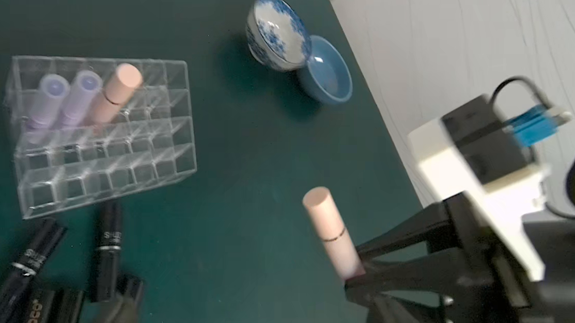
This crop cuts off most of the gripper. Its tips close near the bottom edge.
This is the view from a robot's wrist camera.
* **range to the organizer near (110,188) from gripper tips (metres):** 0.26
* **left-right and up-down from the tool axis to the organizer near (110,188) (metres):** left 0.13; down 0.11
